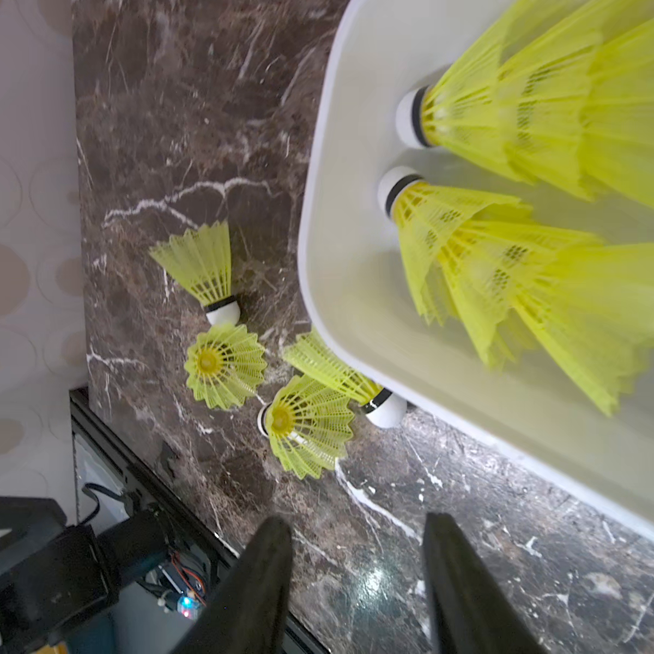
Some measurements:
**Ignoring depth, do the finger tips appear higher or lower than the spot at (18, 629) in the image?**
Higher

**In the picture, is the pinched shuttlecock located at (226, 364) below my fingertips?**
No

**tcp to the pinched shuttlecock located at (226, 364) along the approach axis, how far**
Roughly 19.2 centimetres

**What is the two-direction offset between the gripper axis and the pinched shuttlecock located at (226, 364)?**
Left 11.0 centimetres and down 7.3 centimetres

